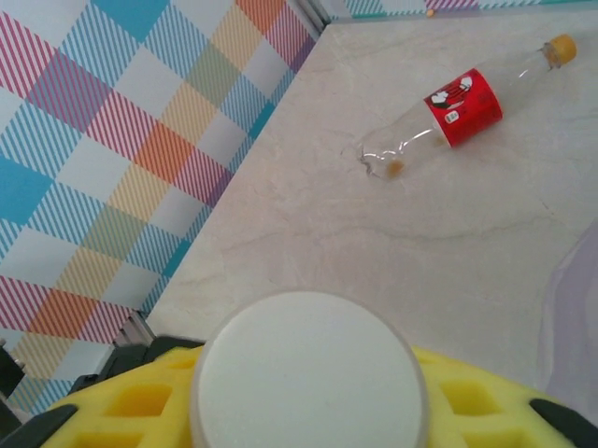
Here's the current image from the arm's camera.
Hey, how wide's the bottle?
65 mm.

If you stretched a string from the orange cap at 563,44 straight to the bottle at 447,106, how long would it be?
131 mm.

